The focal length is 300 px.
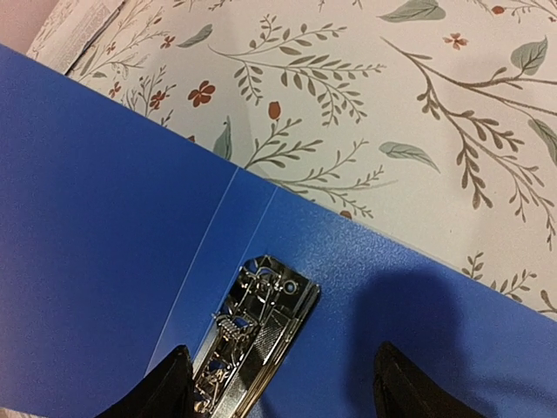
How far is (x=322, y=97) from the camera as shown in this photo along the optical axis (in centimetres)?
12.4

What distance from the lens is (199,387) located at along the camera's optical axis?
11.3 cm

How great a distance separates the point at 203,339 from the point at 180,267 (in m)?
0.034

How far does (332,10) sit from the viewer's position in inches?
5.17

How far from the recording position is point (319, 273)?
110 millimetres

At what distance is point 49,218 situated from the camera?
0.089m

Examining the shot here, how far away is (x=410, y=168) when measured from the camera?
0.345 feet

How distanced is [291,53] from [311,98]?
0.031 meters

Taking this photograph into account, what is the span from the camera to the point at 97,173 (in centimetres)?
9.9

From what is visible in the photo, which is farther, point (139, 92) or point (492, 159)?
point (139, 92)

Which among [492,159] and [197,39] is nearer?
[492,159]

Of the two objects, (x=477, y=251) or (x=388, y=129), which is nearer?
(x=477, y=251)

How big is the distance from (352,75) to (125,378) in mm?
183

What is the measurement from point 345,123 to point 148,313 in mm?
122

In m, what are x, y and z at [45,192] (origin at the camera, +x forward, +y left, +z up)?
(0.087, 0.087, 0.006)

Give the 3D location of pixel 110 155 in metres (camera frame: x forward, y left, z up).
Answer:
(0.101, 0.065, 0.020)

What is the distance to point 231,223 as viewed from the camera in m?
0.127

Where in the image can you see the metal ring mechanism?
(257, 331)
